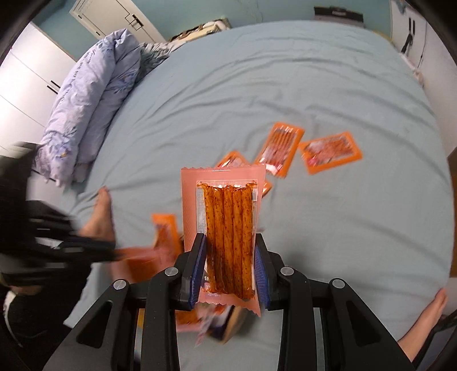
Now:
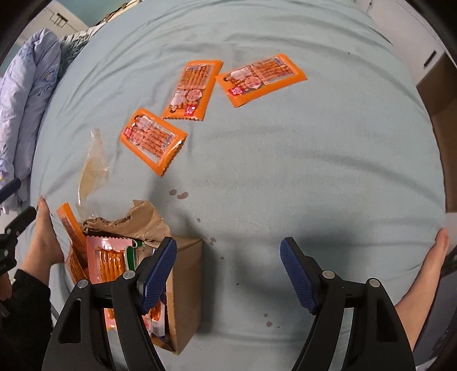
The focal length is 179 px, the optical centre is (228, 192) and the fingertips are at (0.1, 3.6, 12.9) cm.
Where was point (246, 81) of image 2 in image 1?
[320, 154]
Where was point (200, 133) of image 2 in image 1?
[281, 188]
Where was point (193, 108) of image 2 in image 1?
[279, 167]
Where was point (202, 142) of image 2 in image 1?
[281, 196]
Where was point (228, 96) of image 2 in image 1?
[306, 163]
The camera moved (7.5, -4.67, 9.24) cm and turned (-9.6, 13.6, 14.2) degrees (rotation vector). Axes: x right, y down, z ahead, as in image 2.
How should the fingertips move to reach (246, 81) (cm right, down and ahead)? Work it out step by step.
Match in image 1: (320, 154)
Lens distortion: too large to triangulate
Depth by eye ≈ 17.9 cm
Right of the camera ≈ 2.2 cm
Down from the camera ≈ -13.0 cm
From the fingertips = (right, down, depth) - fingertips = (2.2, -13.0, 17.9) - (0.1, 3.6, 12.9) = (2.1, -16.6, 5.0) cm
Is that point where the fingertips would close? no
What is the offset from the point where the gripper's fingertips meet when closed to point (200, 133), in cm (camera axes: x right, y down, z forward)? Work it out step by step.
Match in image 1: (281, 188)
Lens distortion: too large to triangulate
Depth by eye ≈ 18.3 cm
Right of the camera ≈ -2.9 cm
Down from the camera ≈ -6.3 cm
From the fingertips = (right, down, depth) - fingertips = (-2.9, -6.3, 18.3) - (0.1, 3.6, 12.9) = (-3.0, -9.9, 5.4) cm
Is that point where the fingertips would close? no
